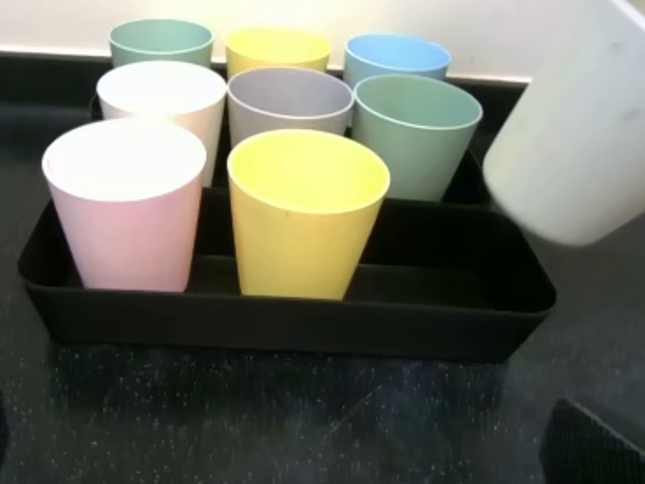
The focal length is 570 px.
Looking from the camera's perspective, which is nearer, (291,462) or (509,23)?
(291,462)

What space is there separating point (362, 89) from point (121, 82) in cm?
15.0

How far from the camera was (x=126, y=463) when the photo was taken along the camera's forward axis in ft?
0.753

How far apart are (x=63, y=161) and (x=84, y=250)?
0.141ft

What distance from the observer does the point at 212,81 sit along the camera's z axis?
33.8cm

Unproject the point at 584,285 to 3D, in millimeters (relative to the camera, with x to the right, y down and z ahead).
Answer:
(159, 27, 373)

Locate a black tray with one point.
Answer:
(465, 308)

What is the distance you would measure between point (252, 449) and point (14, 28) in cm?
39.3

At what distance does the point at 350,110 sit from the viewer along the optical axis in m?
0.337

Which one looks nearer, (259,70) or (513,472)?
(513,472)

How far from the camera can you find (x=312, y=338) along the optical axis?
0.279 m

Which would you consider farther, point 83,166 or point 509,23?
point 509,23

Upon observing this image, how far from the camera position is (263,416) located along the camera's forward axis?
0.259 metres

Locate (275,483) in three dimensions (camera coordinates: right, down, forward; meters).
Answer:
(-0.020, 0.101, 0.235)

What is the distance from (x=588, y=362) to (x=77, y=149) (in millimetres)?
285

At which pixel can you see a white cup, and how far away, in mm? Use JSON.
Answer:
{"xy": [623, 114], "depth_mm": 189}

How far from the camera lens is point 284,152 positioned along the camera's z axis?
0.975 feet

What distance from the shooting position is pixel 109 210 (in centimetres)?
23.1

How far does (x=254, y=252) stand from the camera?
264 millimetres
